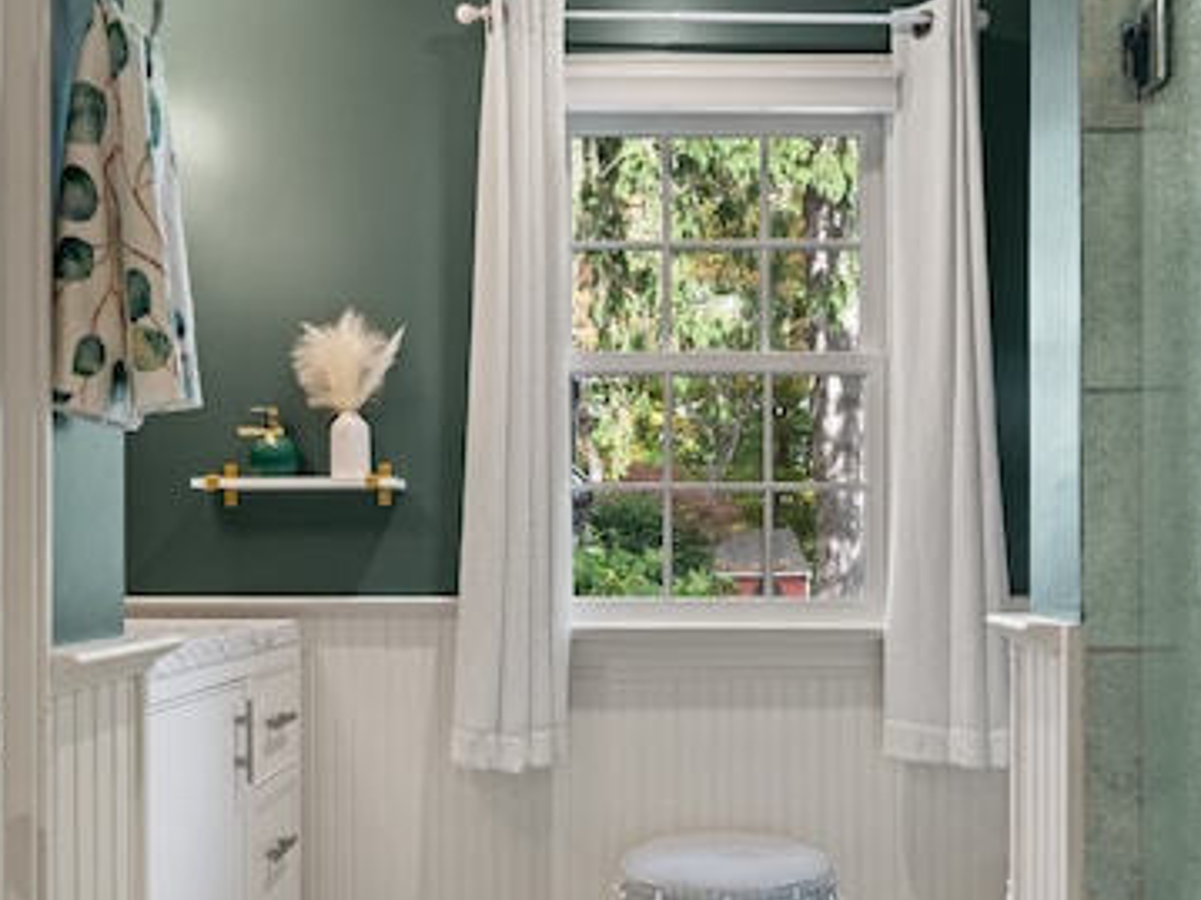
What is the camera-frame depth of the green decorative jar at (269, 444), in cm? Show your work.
Edges: (269, 404), (269, 476)
Actual size across the line of sight: about 16.7 cm
Size in pixels = 476 - 404 = 72 px
Focal length: about 1200 px
Depth = focal length * actual size / size in pixels = 1200 * 16.7 / 72 = 278.3 cm
